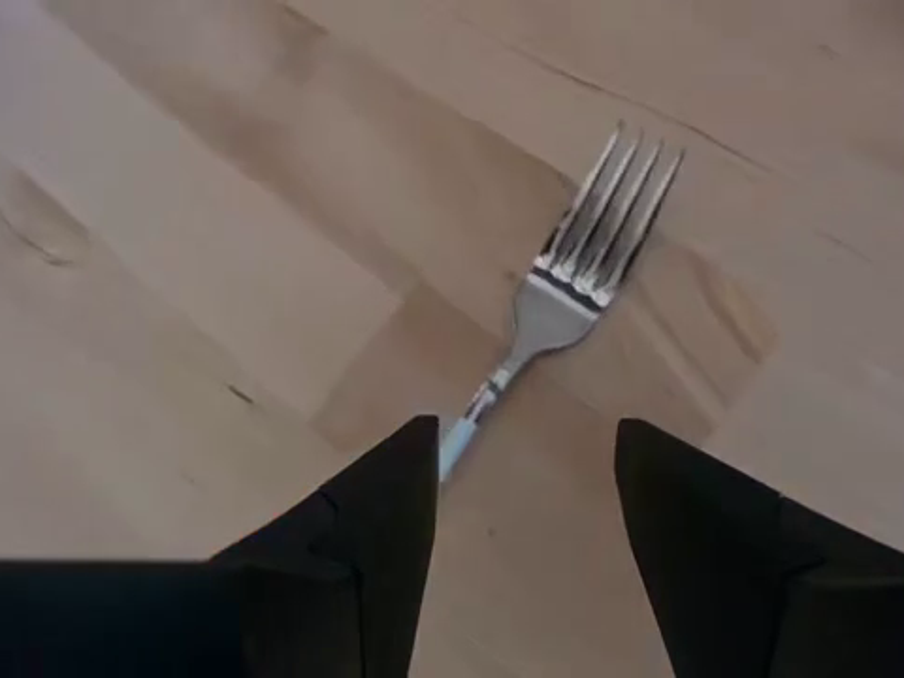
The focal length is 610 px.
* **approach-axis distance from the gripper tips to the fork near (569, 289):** 0.05 m.
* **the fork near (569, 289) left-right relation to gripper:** Right.
